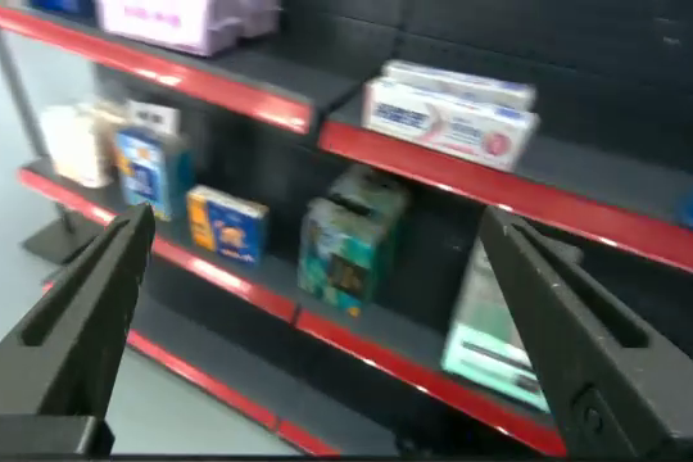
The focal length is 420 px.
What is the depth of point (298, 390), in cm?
104.9
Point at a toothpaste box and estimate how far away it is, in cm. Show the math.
Position in the image: (478, 132)
Edges: (365, 103), (524, 143)
Apparent span = √((524 - 365)² + (143 - 103)²) = 164 px
Real span ≈ 19.0 cm
Distance from the camera = focal length · real span / apparent span = 420 · 19.0 / 164 = 48.7 cm
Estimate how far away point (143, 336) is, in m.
1.130
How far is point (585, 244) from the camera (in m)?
0.754
